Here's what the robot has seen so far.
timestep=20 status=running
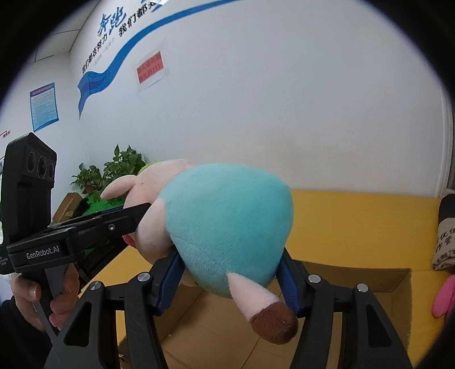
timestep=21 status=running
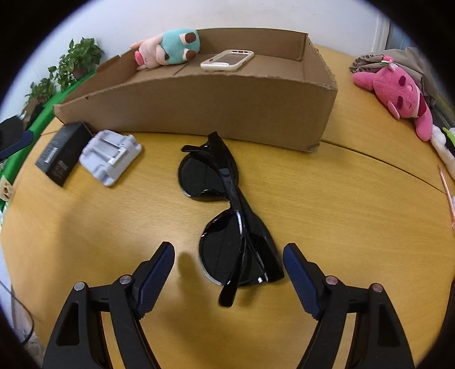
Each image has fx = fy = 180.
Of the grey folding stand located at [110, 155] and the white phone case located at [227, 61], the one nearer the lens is the grey folding stand.
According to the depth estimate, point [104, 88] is 27.7 centimeters from the camera.
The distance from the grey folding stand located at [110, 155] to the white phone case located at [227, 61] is 31.4 centimeters.
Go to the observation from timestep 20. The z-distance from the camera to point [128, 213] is 11.9 centimeters.
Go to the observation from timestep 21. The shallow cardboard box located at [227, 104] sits 13.4 centimeters from the camera.
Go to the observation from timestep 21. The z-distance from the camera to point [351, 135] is 18.2 centimeters.
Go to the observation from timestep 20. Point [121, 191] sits 14.7 centimeters from the camera.
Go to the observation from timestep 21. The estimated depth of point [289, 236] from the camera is 12.9 centimeters.
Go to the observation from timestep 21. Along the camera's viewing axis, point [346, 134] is 18.2 centimeters out.
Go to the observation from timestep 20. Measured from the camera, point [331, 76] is 42.6 centimeters away.
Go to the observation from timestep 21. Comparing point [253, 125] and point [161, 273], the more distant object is point [253, 125].
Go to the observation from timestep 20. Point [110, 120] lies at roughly 107.7 centimeters from the camera.
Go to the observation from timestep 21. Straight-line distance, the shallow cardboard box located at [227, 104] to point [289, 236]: 12.0 centimeters.
